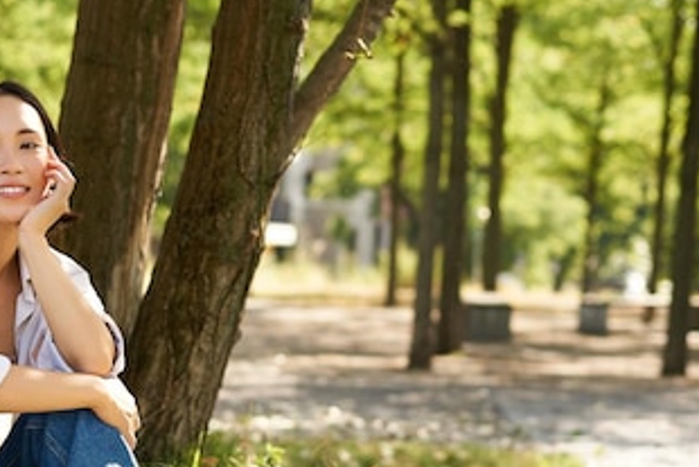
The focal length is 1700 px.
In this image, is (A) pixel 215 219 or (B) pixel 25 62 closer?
(A) pixel 215 219

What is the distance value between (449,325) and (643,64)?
11.0 metres

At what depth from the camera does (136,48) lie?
7.00m

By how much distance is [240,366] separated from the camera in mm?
17446

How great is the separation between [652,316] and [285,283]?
8444 millimetres

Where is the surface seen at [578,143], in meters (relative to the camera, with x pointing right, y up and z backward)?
(4.53, 1.78, -33.98)

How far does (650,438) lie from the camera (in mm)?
12980

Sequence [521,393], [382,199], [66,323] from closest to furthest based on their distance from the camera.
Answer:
[66,323] < [521,393] < [382,199]

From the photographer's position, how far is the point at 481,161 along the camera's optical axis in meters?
38.3

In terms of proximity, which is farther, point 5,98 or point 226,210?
point 226,210

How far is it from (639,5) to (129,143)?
2249 centimetres

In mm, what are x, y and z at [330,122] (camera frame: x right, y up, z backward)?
(-302, 1729, -26810)

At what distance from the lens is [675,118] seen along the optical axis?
92.5 feet

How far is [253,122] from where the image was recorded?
6.97 metres

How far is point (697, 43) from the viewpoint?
1820cm

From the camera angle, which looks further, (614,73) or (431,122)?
(614,73)

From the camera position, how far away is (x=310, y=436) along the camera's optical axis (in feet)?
37.8

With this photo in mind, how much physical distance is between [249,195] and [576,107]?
87.2ft

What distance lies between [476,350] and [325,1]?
489 centimetres

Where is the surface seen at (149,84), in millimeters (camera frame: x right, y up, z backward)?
(-825, 614, -7056)

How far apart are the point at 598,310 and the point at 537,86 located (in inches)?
263

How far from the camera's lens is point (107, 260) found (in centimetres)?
711

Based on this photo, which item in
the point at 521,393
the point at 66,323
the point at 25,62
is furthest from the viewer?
the point at 25,62
